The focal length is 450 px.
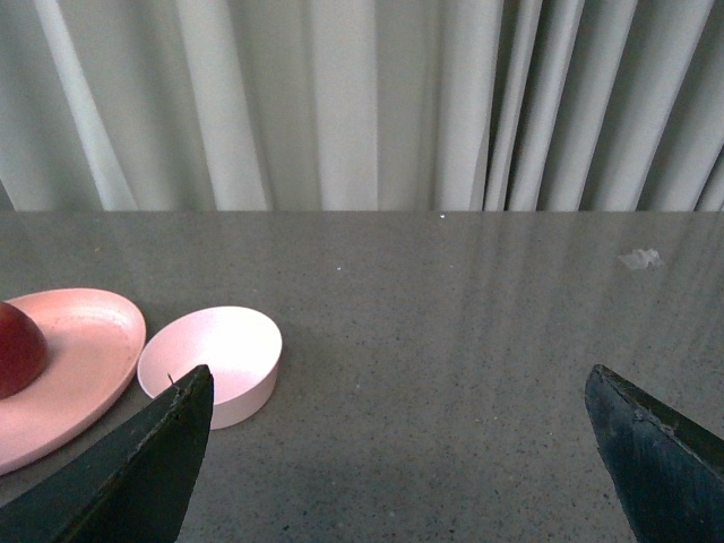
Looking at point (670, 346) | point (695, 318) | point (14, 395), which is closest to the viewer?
point (14, 395)

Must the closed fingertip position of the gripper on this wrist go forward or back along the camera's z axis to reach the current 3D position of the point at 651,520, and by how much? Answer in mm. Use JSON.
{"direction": "back", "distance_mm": 19}

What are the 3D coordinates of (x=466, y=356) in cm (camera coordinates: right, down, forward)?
(10.2, 7.8, 44.1)

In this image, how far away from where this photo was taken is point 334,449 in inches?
13.92

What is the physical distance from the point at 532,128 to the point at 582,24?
0.134 m

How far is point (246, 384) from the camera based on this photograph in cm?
40.7

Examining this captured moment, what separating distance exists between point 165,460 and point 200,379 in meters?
0.018

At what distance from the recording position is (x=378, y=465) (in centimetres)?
34.2

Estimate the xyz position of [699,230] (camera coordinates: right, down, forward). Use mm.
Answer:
(510, -71, 675)

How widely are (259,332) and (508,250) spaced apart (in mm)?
367

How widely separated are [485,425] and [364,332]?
156 mm

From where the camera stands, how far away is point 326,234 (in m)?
0.665

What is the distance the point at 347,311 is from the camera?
1.649 ft

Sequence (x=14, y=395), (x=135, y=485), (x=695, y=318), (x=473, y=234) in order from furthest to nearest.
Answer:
(x=473, y=234) → (x=695, y=318) → (x=14, y=395) → (x=135, y=485)

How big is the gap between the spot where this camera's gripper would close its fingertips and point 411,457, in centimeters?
27.5

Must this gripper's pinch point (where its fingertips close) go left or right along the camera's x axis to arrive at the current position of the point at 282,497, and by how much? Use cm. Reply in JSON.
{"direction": "left", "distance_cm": 6.5}

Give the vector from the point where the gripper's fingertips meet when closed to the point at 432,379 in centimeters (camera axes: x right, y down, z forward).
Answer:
(5.7, 7.2, 31.5)

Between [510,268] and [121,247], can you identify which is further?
[121,247]

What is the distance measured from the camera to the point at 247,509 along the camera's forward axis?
31.3 cm

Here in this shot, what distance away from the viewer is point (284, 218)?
2.341 feet

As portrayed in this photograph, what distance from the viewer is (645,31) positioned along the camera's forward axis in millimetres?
570

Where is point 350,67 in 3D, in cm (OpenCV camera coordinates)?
(-1.6, -28.0, 59.8)

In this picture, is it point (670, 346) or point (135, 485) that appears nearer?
point (135, 485)

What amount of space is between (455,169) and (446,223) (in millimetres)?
82

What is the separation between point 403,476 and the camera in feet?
1.096

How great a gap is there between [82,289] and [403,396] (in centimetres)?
37.1

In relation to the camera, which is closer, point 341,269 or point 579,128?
point 341,269
